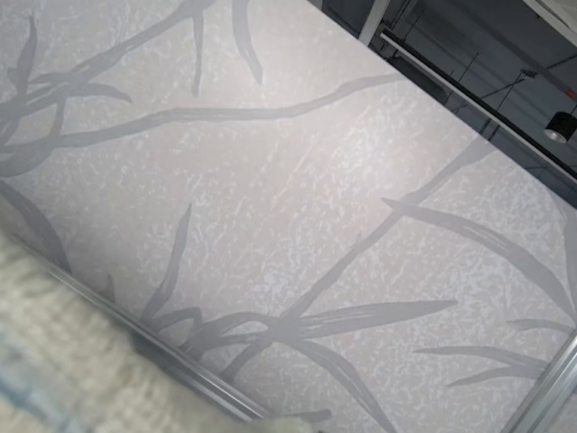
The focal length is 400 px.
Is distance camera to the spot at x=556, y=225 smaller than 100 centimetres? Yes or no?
Yes.
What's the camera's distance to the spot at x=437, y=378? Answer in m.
Approximately 0.673 metres.
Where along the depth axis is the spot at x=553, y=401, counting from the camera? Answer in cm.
Approximately 63.7 centimetres.
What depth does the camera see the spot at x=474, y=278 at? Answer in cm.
Approximately 65.5 centimetres.
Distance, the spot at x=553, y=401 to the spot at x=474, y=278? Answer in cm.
Approximately 22.3 centimetres.
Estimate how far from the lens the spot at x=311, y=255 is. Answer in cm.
Approximately 66.1 centimetres.
